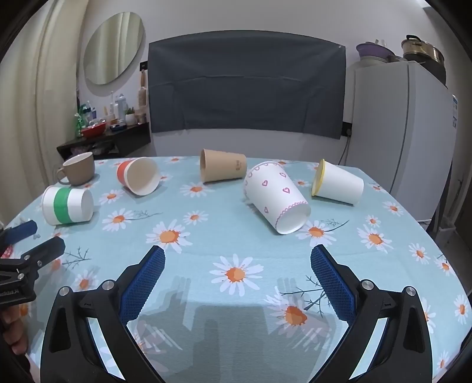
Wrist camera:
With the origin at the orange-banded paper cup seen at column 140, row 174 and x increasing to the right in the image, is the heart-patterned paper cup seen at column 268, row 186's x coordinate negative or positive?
positive
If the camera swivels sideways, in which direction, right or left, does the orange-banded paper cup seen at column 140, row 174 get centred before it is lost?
left
